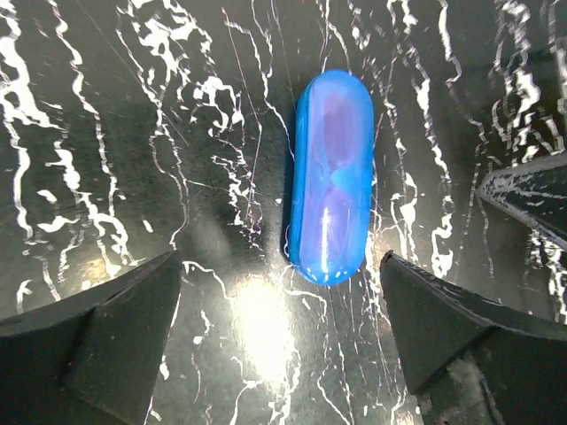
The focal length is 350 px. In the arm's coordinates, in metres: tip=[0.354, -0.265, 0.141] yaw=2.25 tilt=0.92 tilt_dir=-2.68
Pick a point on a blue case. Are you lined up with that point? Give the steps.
Blue case: at (331, 201)
Where the gripper would land if it went straight down: (237, 243)
Offset right in the image ~ 0.063 m
Offset up in the image ~ 0.032 m
Image right, in the arm's axes = (cos(yaw), sin(yaw)) = (cos(2.25), sin(2.25)) = (-0.628, 0.778)
Image up, in the arm's axes = (-sin(yaw), cos(yaw)) = (-0.778, -0.628)
Move = offset right * image right + offset up * image up = 0.063 * (-0.628, 0.778) + 0.032 * (-0.778, -0.628) = (-0.064, 0.029) m
New position = tip + move = (0.354, -0.265) + (-0.064, 0.029) = (0.290, -0.236) m
Length of the move = sqrt((-0.064)**2 + 0.029**2) = 0.070 m
Lined up (within 0.02 m)? 0.070 >= 0.02, so no
